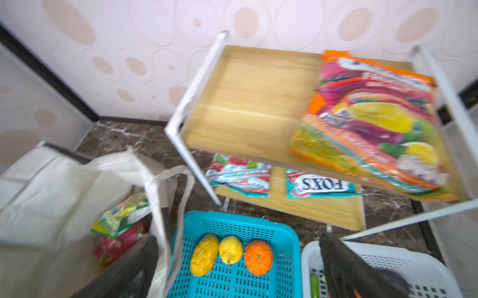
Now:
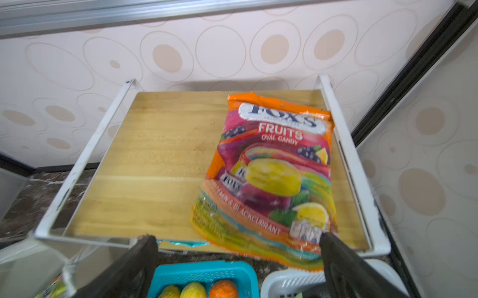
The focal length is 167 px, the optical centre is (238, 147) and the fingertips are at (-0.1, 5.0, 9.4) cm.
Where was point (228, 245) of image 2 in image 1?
[334, 166]
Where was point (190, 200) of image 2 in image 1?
[284, 133]
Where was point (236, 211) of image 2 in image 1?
[344, 139]
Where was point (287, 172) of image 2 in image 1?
[399, 112]
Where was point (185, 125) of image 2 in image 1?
[273, 76]
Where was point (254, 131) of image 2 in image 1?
[358, 79]
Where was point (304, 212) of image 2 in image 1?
[415, 148]
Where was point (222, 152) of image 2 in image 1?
[324, 94]
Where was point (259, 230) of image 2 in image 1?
[367, 157]
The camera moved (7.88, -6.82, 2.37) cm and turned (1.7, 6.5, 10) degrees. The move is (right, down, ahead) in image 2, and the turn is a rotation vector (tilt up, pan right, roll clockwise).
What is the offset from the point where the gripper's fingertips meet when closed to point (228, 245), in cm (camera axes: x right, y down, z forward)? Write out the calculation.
In image 1: (334, 166)
Lens distortion: small
With the camera's turn undone = (334, 166) rotated by (-1.7, -6.5, -10) degrees = (313, 155)
Parallax in y = 155 − 245 = -90 px
Pixels from centre = 155 − 147 = 8 px
Depth = (focal length × move down − pixels from centre × move ahead) / parallax = (167 × (-6.82) − 8 × 2.37) / (-90) = (-1138.94 − 18.96) / (-90) = -1157.9 / (-90) = 12.9 cm
Right of the camera ≈ -0.8 cm
Down from the camera ≈ 7.1 cm
From the fingertips = (right, down, depth) − fingertips = (-0.8, 7.1, 12.9) − (-0.1, 5.0, 9.4) = (-0.7, 2.1, 3.5) cm
Between the fingers? no
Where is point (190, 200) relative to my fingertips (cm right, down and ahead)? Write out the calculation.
In image 1: (284, 133)
Lens distortion: small
With the camera's turn undone = (284, 133) rotated by (-1.7, -6.5, -10) degrees = (262, 132)
Parallax in x = 262 − 190 = 72 px
Pixels from centre = 262 − 238 = 24 px
Depth = (focal length × move right − pixels from centre × move ahead) / parallax = (167 × 7.88 − 24 × 2.37) / 72 = (1315.96 − 56.88) / 72 = 1259.08 / 72 = 17.5 cm
Right of the camera ≈ -5.0 cm
Down from the camera ≈ 5.2 cm
From the fingertips = (right, down, depth) − fingertips = (-5.0, 5.2, 17.5) − (-0.1, 5.0, 9.4) = (-4.9, 0.2, 8.1) cm
Between the fingers? no
